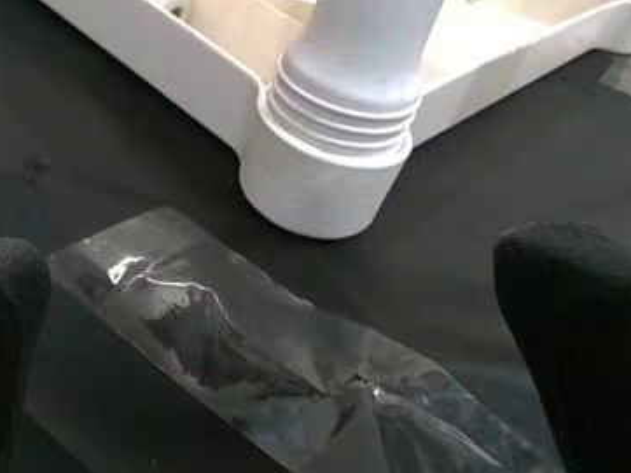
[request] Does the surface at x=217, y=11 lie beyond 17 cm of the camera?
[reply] yes
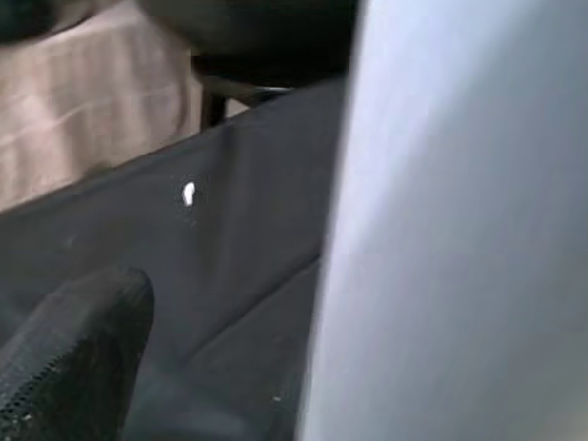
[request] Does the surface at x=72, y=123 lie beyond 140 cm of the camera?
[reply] no
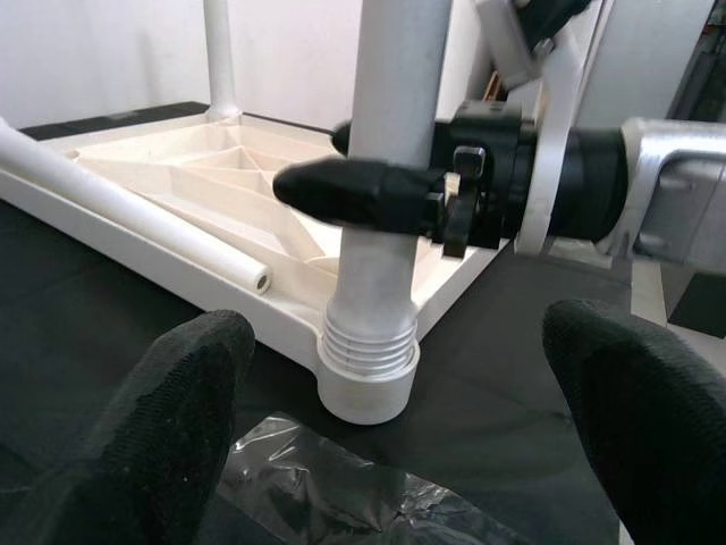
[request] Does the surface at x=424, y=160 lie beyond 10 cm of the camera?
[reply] yes
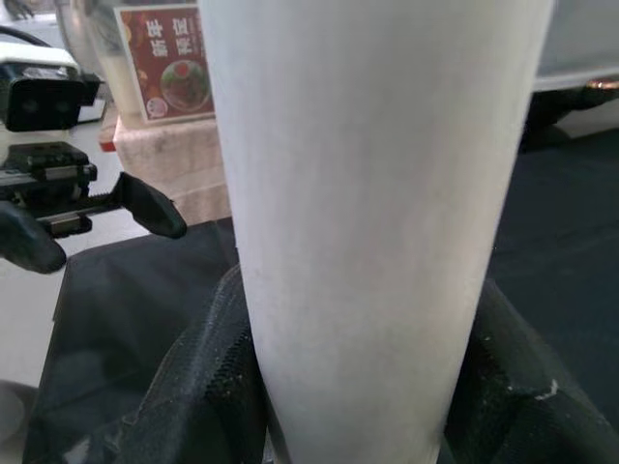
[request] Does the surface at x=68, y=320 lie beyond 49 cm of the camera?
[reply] no
